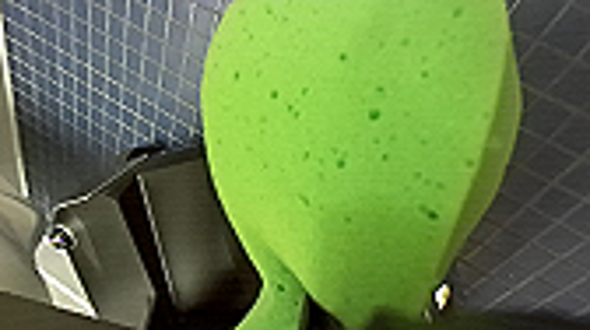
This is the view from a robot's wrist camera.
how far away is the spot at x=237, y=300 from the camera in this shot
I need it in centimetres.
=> around 46.9 centimeters
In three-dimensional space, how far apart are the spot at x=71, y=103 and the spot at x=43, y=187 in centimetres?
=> around 46.5 centimeters
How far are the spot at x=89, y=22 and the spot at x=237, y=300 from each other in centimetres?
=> around 69.1 centimeters
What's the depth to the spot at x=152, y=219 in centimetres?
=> around 51.5 centimeters
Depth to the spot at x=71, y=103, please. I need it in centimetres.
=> around 84.5 centimeters
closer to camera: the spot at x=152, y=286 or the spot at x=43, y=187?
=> the spot at x=152, y=286
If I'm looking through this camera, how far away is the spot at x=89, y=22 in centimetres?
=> around 69.6 centimeters
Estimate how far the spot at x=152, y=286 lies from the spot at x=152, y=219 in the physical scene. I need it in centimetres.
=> around 11.1 centimeters
